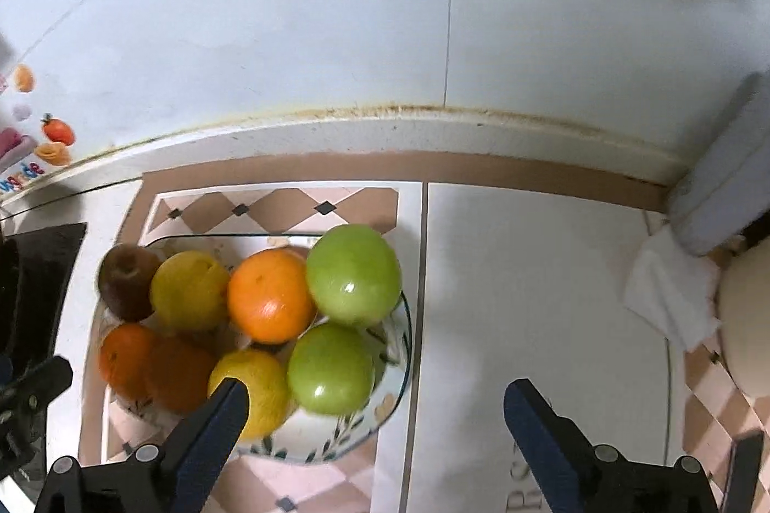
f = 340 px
Question: 1.4 inches of clearance, enough for the green apples? Write 1 for yes and 0 for no.
Answer: 0

Question: Does the brown apple or the green apples sit farther from the camera?
Answer: the brown apple

Question: Estimate how far the green apples at (x=331, y=368) lies from the brown apple at (x=125, y=281) in the physical scene.
Answer: ~7 inches

